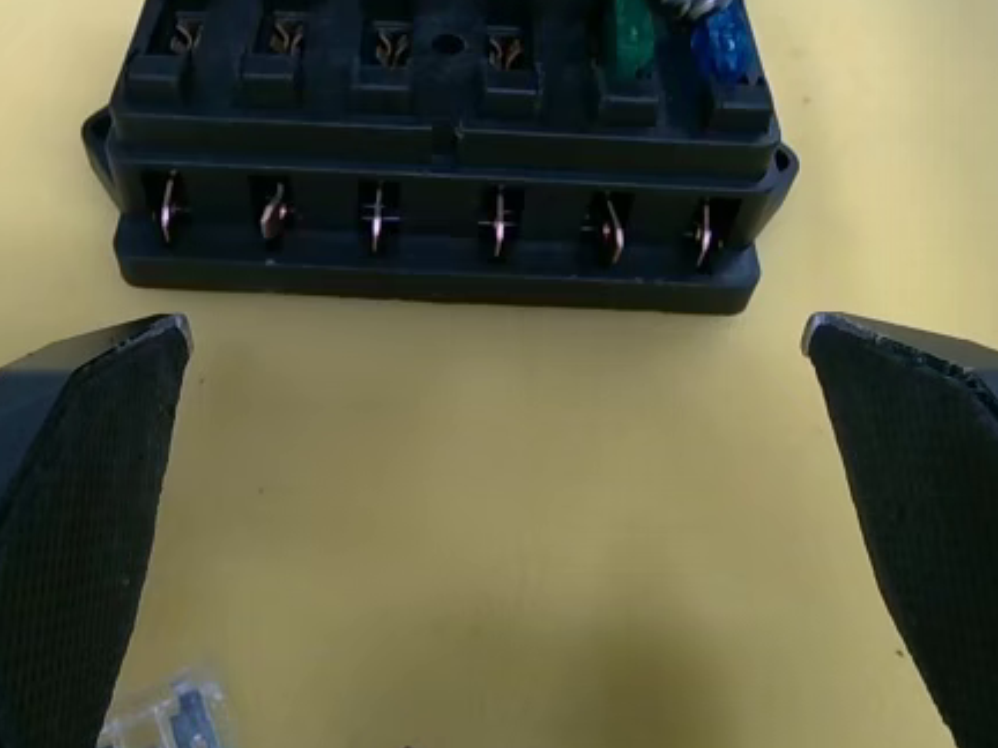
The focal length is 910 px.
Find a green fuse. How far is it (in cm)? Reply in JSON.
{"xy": [631, 26], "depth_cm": 12.2}
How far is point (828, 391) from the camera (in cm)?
9.4
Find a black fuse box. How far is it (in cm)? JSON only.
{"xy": [384, 130], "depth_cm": 12.1}
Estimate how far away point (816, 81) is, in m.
0.17
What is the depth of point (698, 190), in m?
0.12
